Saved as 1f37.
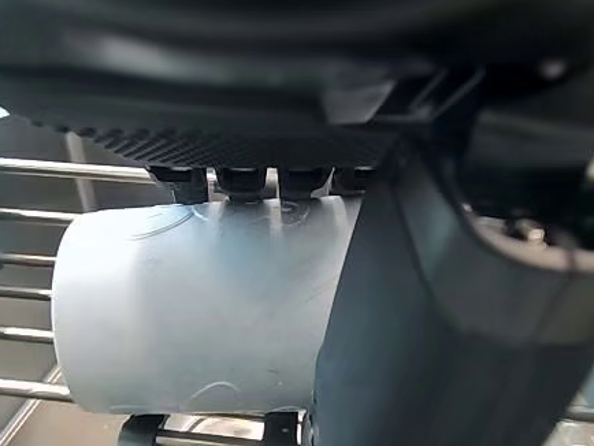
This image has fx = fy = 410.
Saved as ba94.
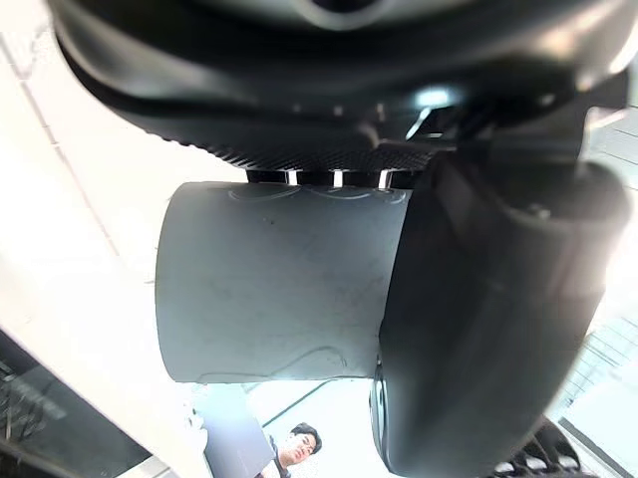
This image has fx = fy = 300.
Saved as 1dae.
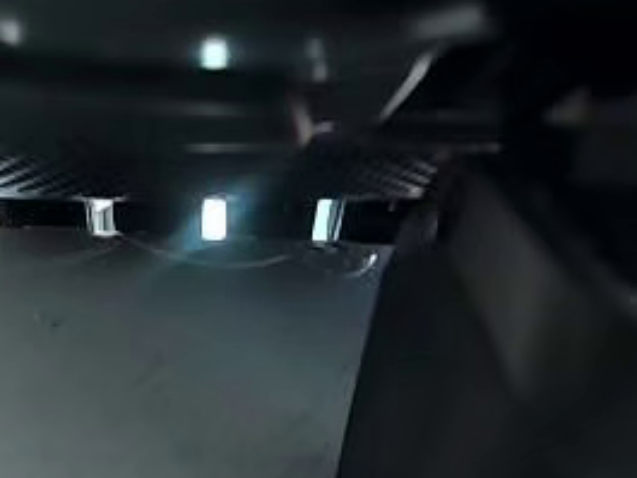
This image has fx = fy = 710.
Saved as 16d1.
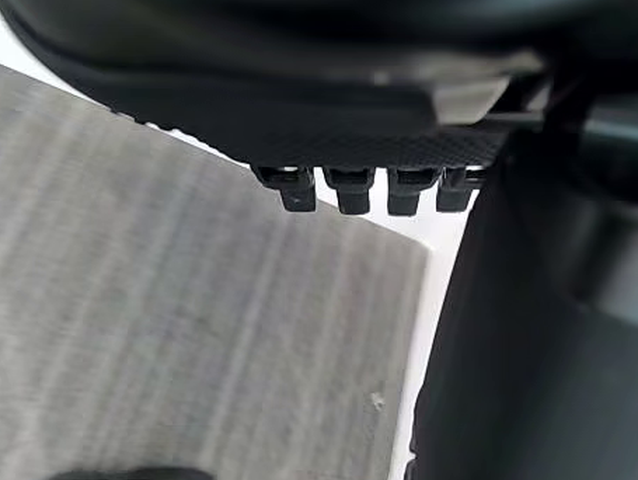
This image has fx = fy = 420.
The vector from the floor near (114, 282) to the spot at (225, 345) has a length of 16 centimetres.
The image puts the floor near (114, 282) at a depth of 58 centimetres.
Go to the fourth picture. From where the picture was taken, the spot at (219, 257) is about 63 centimetres away.
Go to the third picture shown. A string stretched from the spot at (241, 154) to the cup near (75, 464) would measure 3 centimetres.
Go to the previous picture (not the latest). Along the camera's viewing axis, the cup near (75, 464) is 7 centimetres out.
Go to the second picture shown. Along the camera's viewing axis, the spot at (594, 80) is 4 centimetres out.
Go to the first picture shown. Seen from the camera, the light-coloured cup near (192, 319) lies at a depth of 9 centimetres.
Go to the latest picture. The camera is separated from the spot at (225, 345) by 59 centimetres.
